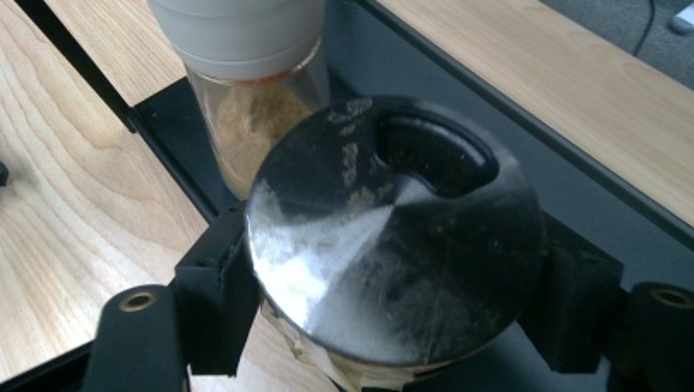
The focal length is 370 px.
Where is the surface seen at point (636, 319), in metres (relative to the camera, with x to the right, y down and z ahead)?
(0.050, 0.021, 0.064)

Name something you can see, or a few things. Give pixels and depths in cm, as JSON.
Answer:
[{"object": "black-lidded jar", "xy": [394, 225], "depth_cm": 7.1}]

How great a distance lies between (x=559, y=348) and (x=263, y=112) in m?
0.12

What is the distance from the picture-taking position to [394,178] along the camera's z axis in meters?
0.08

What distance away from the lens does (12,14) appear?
29.8 centimetres

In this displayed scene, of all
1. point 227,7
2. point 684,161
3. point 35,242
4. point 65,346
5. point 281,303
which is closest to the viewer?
point 281,303

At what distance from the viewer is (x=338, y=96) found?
0.830 feet

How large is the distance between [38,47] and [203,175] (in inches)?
7.56

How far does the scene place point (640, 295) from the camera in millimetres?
68

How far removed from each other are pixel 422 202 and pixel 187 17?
0.09m

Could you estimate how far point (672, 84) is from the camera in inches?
10.75

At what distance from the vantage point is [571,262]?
72mm

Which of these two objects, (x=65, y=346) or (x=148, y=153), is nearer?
(x=65, y=346)

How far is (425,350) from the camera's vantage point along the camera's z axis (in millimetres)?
62

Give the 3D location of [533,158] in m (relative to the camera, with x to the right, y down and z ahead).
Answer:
(0.117, -0.024, 0.233)

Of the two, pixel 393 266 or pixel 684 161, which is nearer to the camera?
pixel 393 266

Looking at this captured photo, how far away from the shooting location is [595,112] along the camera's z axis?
26.1 centimetres

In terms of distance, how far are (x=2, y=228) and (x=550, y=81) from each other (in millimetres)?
376
